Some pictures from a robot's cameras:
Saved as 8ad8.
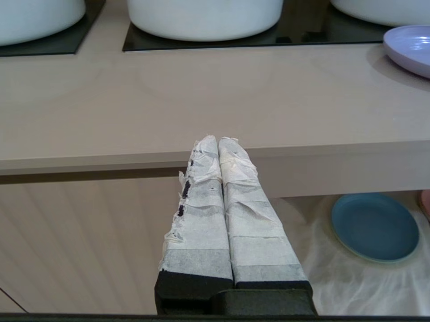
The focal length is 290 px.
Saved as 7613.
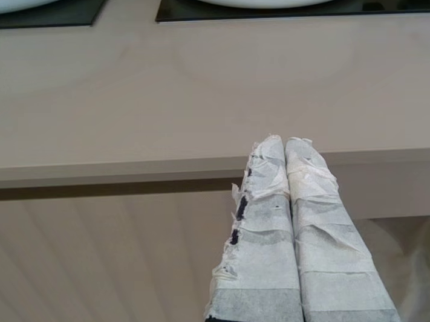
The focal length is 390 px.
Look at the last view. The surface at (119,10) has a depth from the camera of 56.9 centimetres.
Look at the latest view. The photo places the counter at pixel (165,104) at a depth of 38.9 centimetres.
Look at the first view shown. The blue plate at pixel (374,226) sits 75.5 centimetres from the camera.
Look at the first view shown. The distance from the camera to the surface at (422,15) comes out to 56.5 centimetres.
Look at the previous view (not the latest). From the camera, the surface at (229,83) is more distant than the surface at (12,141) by 11.0 centimetres.
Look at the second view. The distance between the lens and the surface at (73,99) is 40.8 centimetres.
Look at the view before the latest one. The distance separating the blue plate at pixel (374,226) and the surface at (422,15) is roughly 46.8 centimetres.
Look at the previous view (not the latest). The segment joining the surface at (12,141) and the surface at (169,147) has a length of 18.8 centimetres.
